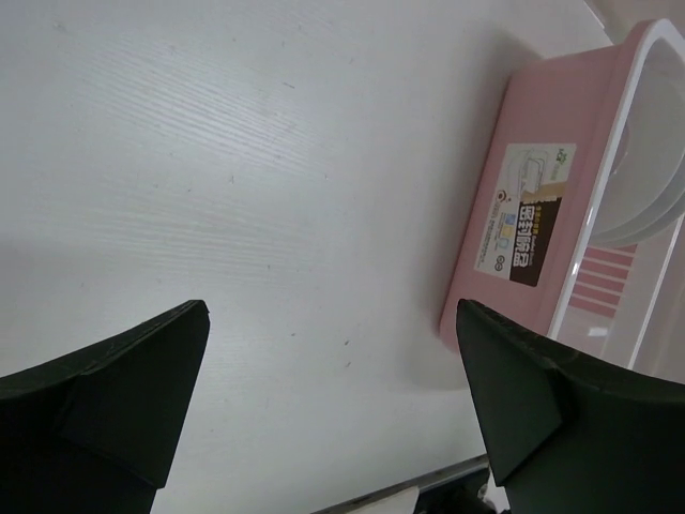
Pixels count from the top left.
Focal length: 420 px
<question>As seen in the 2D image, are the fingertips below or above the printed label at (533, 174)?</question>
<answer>In the 2D image, the fingertips are below the printed label at (533, 174).</answer>
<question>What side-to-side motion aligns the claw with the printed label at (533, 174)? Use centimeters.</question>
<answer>The side-to-side move that centers the gripper on the printed label at (533, 174) is 20.7 cm right.</answer>
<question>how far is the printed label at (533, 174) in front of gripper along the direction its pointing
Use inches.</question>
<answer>Measured along the approach axis, the fingertips are short of the printed label at (533, 174) by 10.7 in.</answer>
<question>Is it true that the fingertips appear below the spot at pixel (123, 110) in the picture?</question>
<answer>Yes.</answer>
